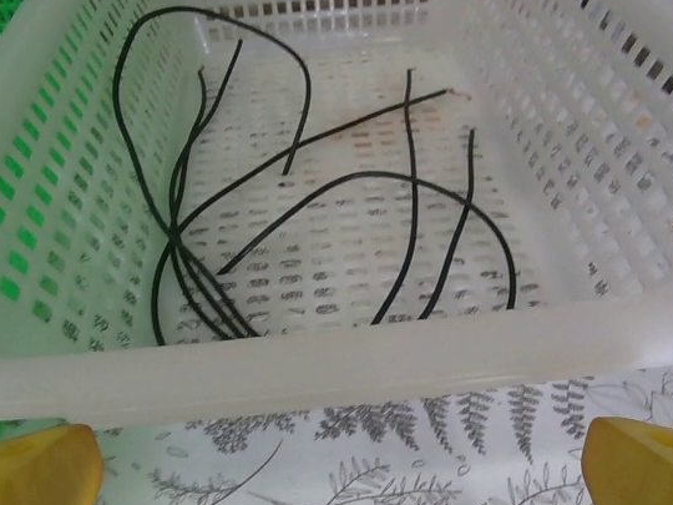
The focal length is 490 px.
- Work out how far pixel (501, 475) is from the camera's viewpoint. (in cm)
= 18.1
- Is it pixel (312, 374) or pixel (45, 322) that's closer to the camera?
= pixel (312, 374)
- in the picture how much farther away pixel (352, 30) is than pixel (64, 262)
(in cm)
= 19.7
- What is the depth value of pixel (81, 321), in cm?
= 16.4
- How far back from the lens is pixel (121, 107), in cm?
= 22.9
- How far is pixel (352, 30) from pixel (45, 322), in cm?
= 30.0
